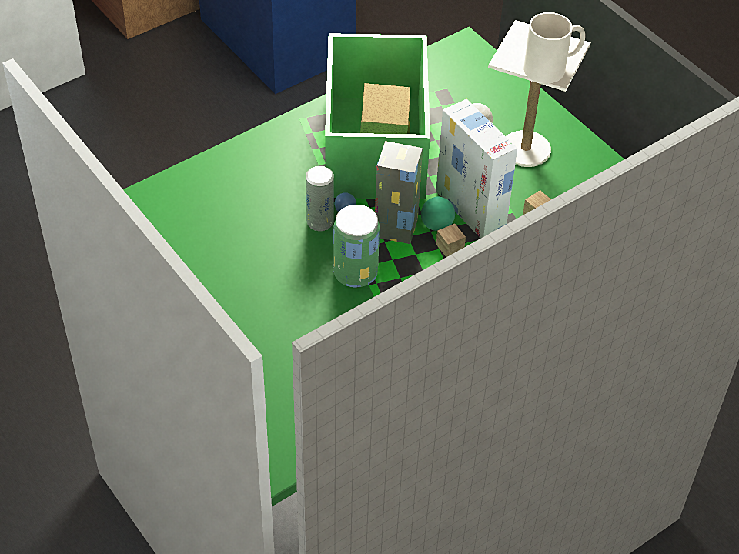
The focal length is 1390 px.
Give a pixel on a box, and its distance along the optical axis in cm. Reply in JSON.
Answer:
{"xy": [398, 191], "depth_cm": 259.3}

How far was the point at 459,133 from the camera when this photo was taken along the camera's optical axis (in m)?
2.60

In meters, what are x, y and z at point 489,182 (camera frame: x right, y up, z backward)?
(0.223, 0.175, -2.586)

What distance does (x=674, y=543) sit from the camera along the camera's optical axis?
331.0cm

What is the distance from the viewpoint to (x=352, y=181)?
273.8 centimetres

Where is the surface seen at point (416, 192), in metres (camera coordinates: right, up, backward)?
(0.090, 0.160, -2.636)

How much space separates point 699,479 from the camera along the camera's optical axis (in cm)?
342.7

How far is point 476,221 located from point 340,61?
1.543ft

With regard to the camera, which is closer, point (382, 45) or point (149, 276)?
point (149, 276)

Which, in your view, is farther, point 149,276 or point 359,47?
point 359,47

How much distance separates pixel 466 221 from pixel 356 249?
0.975ft

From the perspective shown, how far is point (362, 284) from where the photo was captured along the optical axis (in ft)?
8.57

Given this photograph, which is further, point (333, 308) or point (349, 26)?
point (349, 26)

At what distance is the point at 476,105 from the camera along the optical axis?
9.387ft

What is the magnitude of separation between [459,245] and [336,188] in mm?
277

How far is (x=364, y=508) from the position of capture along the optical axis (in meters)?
2.23

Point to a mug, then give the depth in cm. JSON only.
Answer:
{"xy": [550, 47], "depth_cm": 255.3}

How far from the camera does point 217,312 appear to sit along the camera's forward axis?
80.85 inches

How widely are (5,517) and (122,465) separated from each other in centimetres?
40.2
